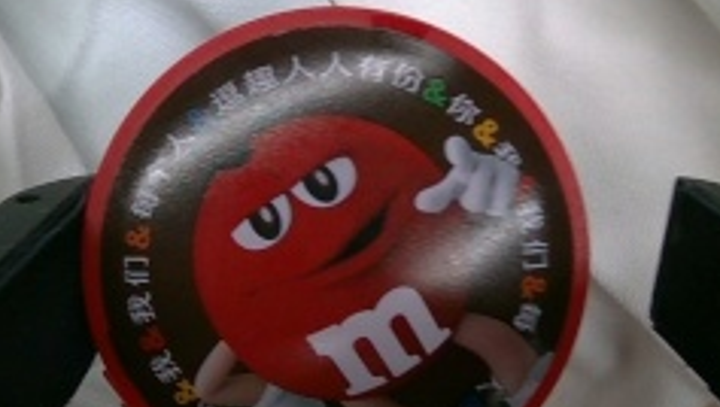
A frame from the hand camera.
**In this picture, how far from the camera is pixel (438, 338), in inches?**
2.9 in

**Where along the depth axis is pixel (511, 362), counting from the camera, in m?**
0.074 m

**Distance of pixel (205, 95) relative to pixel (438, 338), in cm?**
3.7 cm

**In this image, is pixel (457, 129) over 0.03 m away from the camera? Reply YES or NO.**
YES

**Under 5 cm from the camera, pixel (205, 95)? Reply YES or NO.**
NO

